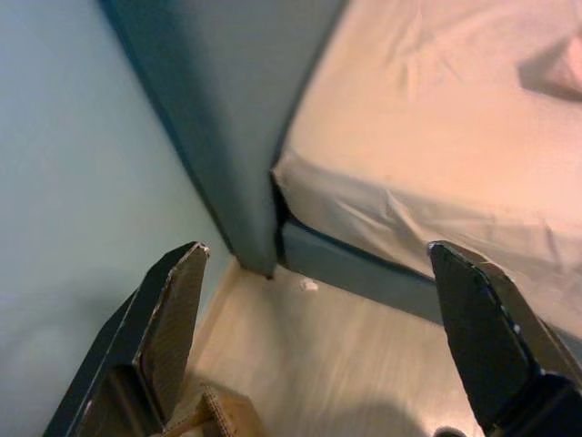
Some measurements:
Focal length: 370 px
depth to the spot at x=505, y=134: 446 mm
depth at the spot at x=549, y=147: 428 mm
far object the spot at x=499, y=244 vs the spot at x=303, y=167: the spot at x=303, y=167
d(the spot at x=391, y=194, the spot at x=538, y=197): 155 mm
real distance the spot at x=303, y=167 to the spot at x=315, y=99: 92 mm
